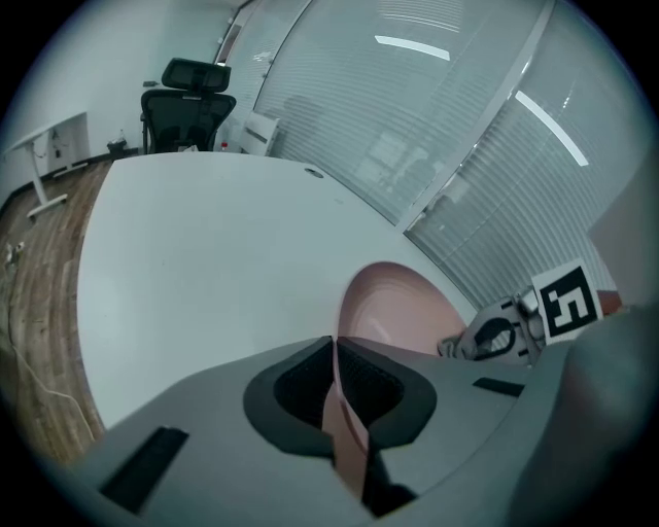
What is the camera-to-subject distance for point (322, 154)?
0.53 meters

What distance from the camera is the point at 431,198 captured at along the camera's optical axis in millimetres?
363

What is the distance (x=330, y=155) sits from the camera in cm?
51.3

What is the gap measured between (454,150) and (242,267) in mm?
534

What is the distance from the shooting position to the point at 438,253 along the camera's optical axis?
0.41 m

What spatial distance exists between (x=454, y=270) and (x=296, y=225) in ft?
1.50

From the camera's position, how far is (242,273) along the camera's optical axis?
0.446 ft

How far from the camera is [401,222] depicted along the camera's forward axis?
1.436 ft

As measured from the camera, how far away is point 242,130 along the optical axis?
71.8 cm

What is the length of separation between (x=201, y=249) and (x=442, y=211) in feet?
1.69

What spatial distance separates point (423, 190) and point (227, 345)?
0.52m

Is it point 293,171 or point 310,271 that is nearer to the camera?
point 310,271

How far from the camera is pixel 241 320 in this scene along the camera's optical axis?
10.9 cm

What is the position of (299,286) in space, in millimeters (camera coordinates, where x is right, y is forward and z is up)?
(-32, 157, -25)

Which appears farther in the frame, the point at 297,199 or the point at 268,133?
the point at 268,133

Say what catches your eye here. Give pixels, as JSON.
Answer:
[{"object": "black office chair", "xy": [189, 97]}]

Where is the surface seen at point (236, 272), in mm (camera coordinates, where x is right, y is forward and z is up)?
(-88, 134, -10)

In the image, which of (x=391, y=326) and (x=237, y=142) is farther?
(x=237, y=142)
